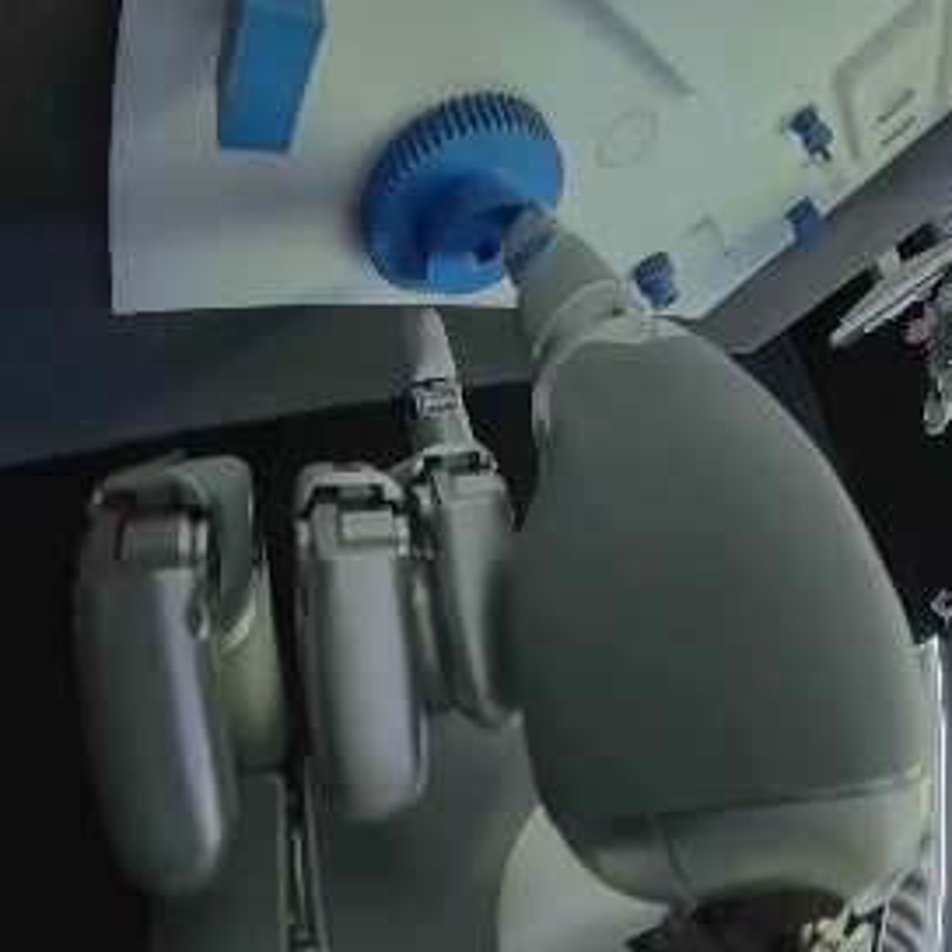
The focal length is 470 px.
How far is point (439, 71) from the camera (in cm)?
9.6
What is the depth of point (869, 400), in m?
2.361
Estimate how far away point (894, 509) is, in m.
2.249
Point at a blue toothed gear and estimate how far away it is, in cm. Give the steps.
Position in the image: (442, 201)
Edges: (391, 282), (526, 104)
Span in the image = √((526 - 391)² + (282 - 104)²) = 223 px
True span ≈ 5.4 cm
Depth = focal length · true span / span in the image = 470 · 5.4 / 223 = 11.4 cm
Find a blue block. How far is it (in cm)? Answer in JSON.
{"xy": [274, 26], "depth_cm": 4.9}
